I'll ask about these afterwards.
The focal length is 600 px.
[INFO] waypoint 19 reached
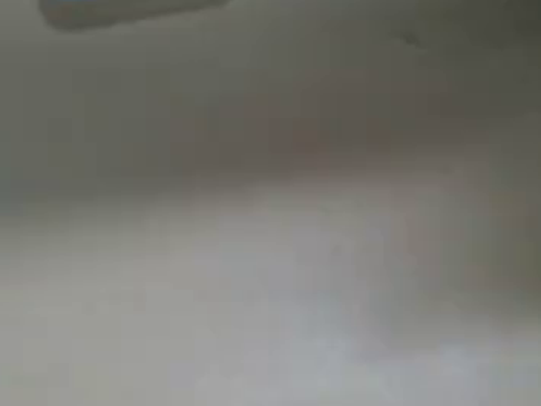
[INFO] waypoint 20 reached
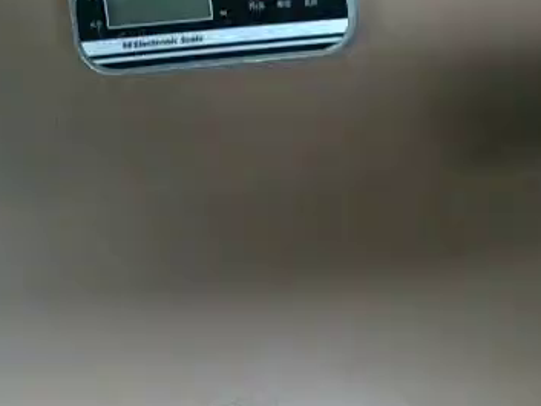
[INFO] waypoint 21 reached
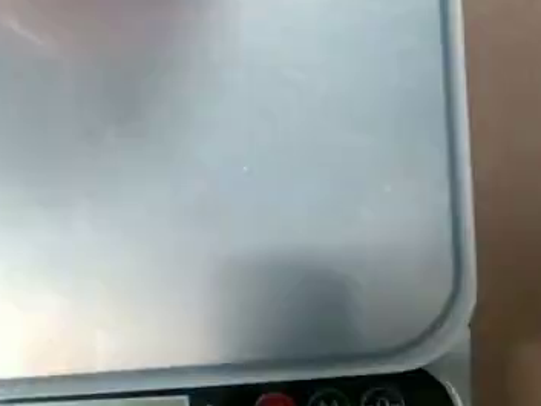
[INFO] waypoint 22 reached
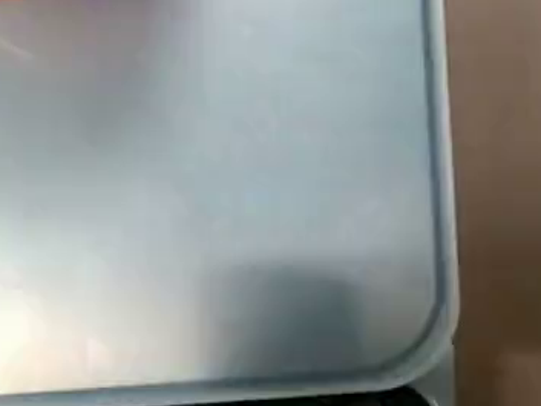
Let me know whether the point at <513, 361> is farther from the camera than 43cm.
no

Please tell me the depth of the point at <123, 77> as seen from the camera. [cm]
about 13.5cm

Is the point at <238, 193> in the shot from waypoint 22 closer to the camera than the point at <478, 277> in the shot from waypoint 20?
yes

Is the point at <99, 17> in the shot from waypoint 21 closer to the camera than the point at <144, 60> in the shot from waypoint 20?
yes

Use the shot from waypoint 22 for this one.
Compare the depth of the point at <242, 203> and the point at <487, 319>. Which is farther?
the point at <487, 319>

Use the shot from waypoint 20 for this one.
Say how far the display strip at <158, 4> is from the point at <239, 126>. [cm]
about 7.6cm

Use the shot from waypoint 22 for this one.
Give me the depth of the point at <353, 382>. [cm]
about 13.8cm

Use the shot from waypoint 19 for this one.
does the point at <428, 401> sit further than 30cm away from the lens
yes

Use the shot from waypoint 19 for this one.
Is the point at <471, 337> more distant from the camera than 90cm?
no

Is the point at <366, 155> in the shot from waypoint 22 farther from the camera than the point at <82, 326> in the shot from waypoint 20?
no

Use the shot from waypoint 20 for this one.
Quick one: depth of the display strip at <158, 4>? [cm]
about 31.3cm

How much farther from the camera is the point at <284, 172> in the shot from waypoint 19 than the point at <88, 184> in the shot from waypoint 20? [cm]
14.9cm

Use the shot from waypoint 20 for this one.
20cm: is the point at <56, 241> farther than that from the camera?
yes

